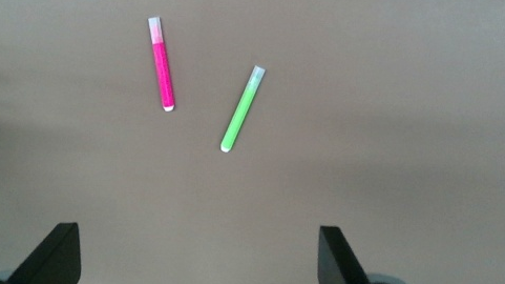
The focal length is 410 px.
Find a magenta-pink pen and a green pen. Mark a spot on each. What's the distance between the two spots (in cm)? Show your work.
Magenta-pink pen: pixel (154, 22), depth ≈ 56.4 cm
Green pen: pixel (252, 86), depth ≈ 57.3 cm
Gap across the image ≈ 16.2 cm
Depth gap = 57.3 - 56.4 = 0.9 cm
Straight-line distance = √(gap across the image² + depth gap²) = √(16.2² + 0.9²) = 16.2 cm
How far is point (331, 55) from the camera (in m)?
0.57
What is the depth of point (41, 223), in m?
0.63
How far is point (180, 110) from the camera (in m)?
0.59
